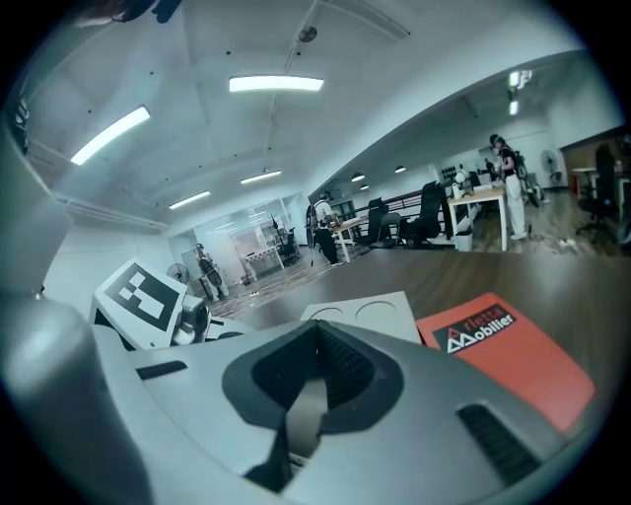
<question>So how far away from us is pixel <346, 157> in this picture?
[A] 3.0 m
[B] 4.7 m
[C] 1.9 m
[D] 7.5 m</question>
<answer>[A] 3.0 m</answer>
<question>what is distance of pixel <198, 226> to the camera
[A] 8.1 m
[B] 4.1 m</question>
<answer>[B] 4.1 m</answer>
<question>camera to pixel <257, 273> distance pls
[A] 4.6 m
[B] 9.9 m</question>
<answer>[A] 4.6 m</answer>
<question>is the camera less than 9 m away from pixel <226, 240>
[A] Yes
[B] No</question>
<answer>[A] Yes</answer>
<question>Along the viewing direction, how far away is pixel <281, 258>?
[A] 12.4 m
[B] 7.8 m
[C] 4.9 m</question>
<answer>[C] 4.9 m</answer>
